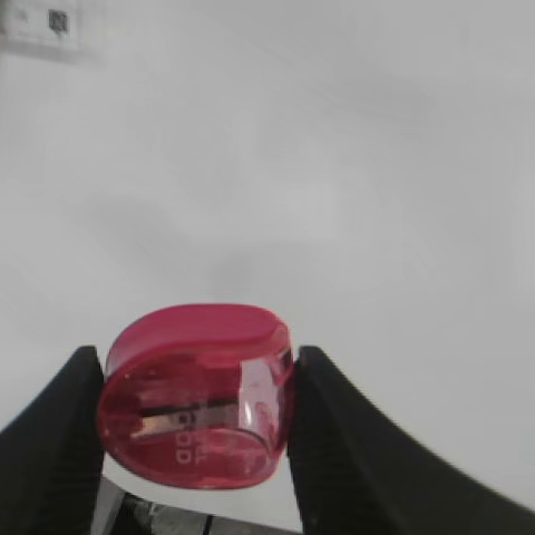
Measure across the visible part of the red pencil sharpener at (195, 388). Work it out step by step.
Physical size ≈ 3.8 cm
Opposite edges: (195, 303), (195, 489)
Size in pixels = 489 - 303 = 186 px
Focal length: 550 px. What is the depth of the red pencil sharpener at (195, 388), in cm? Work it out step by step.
Depth = focal length · physical size / size in pixels = 550 · 3.8 / 186 = 11.2 cm
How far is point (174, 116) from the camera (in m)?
0.174
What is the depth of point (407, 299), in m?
0.202
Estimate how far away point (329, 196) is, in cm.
18.4
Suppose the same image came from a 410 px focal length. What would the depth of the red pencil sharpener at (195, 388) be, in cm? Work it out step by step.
Depth = focal length · physical size / size in pixels = 410 · 3.8 / 186 = 8.4 cm
